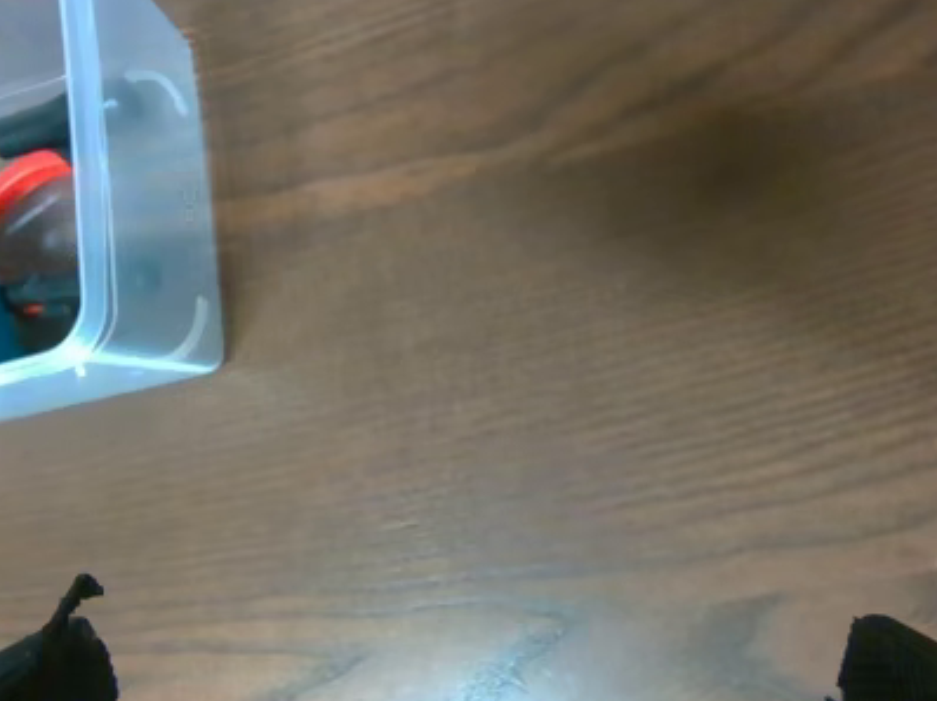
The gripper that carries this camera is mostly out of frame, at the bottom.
fingertip-to-screwdriver displacement: left 20.0 cm, up 4.1 cm, forward 28.8 cm
